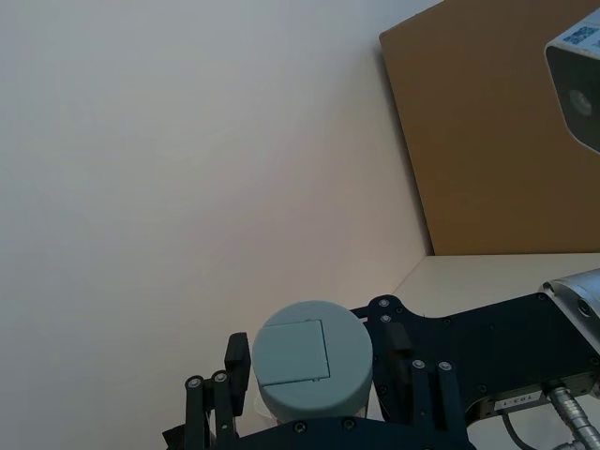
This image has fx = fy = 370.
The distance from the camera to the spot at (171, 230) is 45 centimetres.
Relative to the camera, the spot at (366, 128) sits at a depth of 78 centimetres.
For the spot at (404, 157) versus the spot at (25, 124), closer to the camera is the spot at (25, 124).
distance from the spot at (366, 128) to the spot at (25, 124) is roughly 60 centimetres
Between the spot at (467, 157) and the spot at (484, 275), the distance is 25 centimetres.
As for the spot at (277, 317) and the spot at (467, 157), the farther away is the spot at (467, 157).
